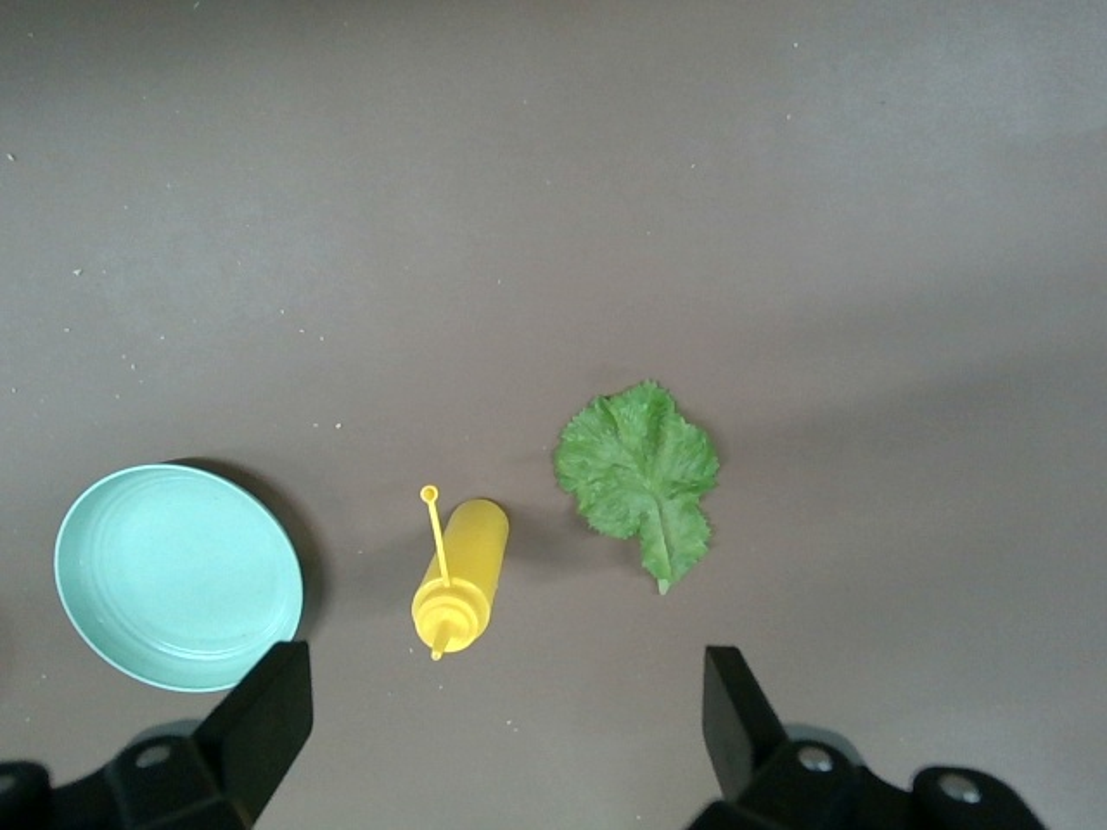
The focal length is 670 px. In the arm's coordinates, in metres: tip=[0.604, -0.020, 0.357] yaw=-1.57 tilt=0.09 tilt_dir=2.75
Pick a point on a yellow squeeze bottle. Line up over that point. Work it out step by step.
Yellow squeeze bottle: pixel (452, 606)
Spot straight below the gripper: (555, 402)
Offset right in the picture ≈ -0.058 m
Offset up in the picture ≈ -0.094 m
Picture right, in the arm's axes = (cos(yaw), sin(yaw)) = (cos(-1.57), sin(-1.57)) = (0.001, -1.000)
Picture up, in the arm's axes = (-sin(yaw), cos(yaw)) = (1.000, 0.001)
Move = offset right × picture right + offset up × picture up = -0.058 × (0.001, -1.000) + (-0.094) × (1.000, 0.001) = (-0.094, 0.058) m
New position = tip + move = (0.604, -0.020) + (-0.094, 0.058) = (0.510, 0.038) m
Length of the move = √((-0.094)² + 0.058²) = 0.110 m
Lined up before moving (within 0.02 m)? 0.110 ≥ 0.02, so no
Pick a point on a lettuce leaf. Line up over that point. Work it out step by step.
Lettuce leaf: pixel (635, 466)
Spot straight below the gripper: (555, 402)
Offset right in the picture ≈ 0.061 m
Offset up in the picture ≈ -0.048 m
Picture right, in the arm's axes = (cos(yaw), sin(yaw)) = (cos(-1.57), sin(-1.57)) = (0.001, -1.000)
Picture up, in the arm's axes = (-sin(yaw), cos(yaw)) = (1.000, 0.001)
Move = offset right × picture right + offset up × picture up = 0.061 × (0.001, -1.000) + (-0.048) × (1.000, 0.001) = (-0.048, -0.061) m
New position = tip + move = (0.604, -0.020) + (-0.048, -0.061) = (0.556, -0.081) m
Length of the move = √((-0.048)² + (-0.061)²) = 0.078 m
Lined up before moving (within 0.02 m)? 0.078 ≥ 0.02, so no
